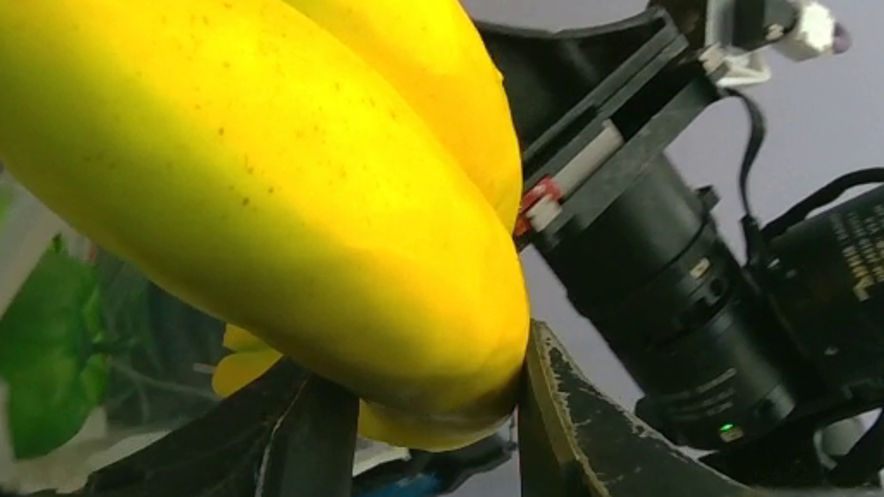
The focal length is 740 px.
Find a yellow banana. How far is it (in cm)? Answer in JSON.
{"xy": [191, 121], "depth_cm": 6.8}
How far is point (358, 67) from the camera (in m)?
0.083
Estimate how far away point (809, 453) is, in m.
0.272
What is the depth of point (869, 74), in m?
0.780
